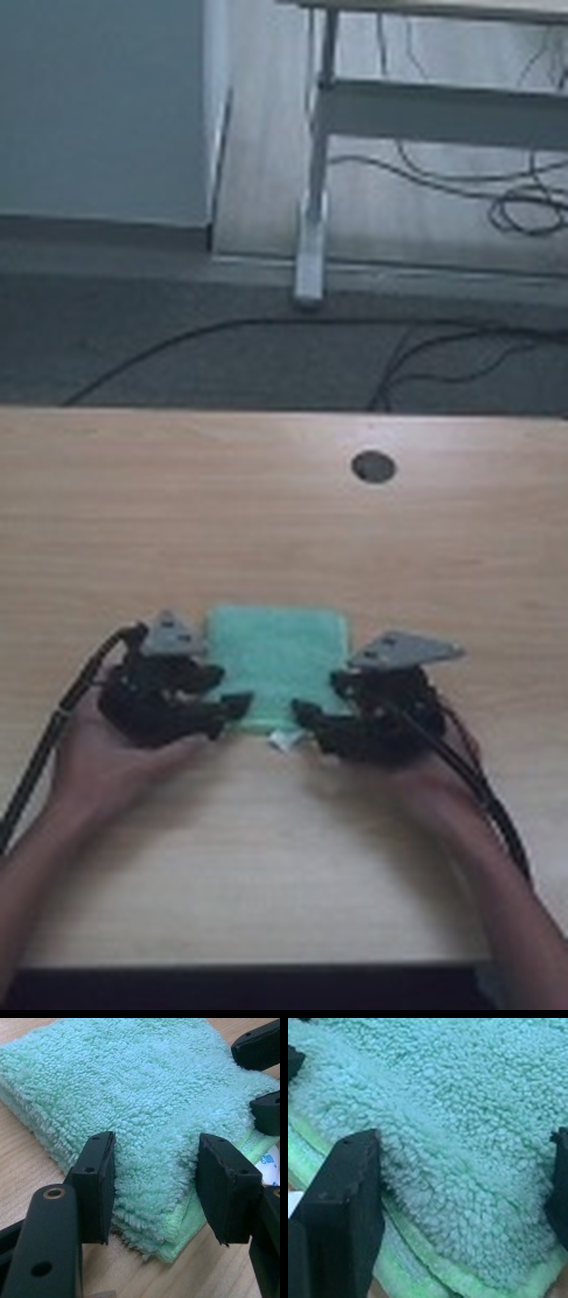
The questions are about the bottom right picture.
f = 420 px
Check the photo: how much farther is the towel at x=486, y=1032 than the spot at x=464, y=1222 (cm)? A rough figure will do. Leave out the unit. 3
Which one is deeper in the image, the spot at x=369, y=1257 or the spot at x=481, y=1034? spot at x=481, y=1034
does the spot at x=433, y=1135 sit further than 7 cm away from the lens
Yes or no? Yes
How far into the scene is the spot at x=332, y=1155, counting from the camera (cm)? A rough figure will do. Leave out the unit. 8
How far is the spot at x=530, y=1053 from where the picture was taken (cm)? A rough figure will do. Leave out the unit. 10
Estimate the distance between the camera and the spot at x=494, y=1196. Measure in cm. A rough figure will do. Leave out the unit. 9
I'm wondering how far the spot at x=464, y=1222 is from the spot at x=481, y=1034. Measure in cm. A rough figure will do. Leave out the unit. 6
